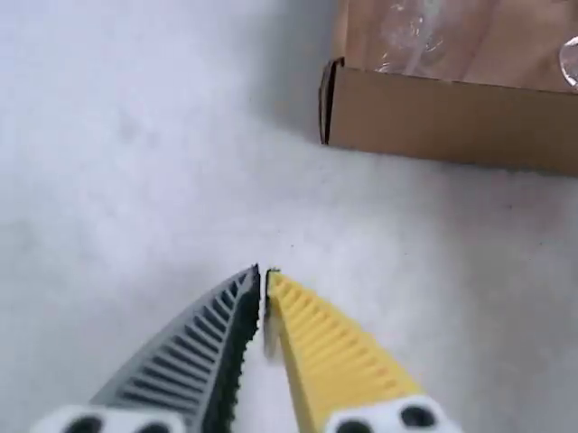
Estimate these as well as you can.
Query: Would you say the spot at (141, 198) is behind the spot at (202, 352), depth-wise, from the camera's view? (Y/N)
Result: Y.
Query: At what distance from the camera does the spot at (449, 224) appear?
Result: 0.171 metres.
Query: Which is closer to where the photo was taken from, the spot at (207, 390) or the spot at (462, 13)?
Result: The spot at (207, 390).
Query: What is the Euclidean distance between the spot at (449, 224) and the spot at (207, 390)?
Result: 0.126 metres.
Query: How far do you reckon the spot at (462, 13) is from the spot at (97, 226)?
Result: 0.217 metres.
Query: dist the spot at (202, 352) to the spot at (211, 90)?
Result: 0.150 metres.
